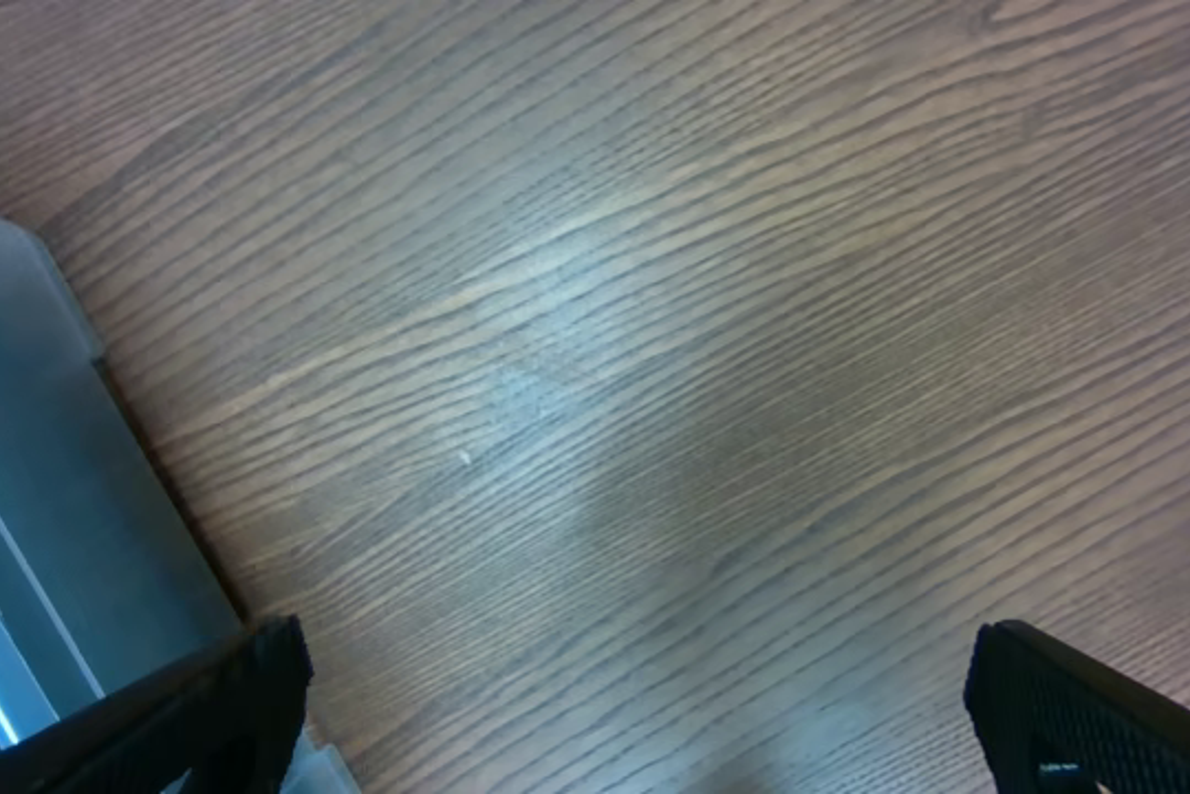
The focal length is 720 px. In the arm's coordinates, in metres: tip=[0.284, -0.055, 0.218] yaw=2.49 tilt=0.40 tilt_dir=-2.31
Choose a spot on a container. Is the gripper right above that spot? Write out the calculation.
Container: at (27, 442)
Going straight down, the gripper lands at: (621, 455)
Gap right in the picture: about -0.208 m
Gap up in the picture: about 0.012 m
Picture right, in the arm's axes = (cos(yaw), sin(yaw)) = (cos(2.49), sin(2.49)) = (-0.795, 0.606)
Picture up, in the arm's axes = (-sin(yaw), cos(yaw)) = (-0.606, -0.795)
Move = gap right * picture right + gap up * picture up = -0.208 * (-0.795, 0.606) + 0.012 * (-0.606, -0.795) = (0.158, -0.136) m
Target = tip + move = (0.284, -0.055) + (0.158, -0.136) = (0.442, -0.191) m
Distance to move = sqrt(0.158^2 + (-0.136)^2) = 0.208 m
Lined up (within 0.02 m)? 0.208 >= 0.02, so no
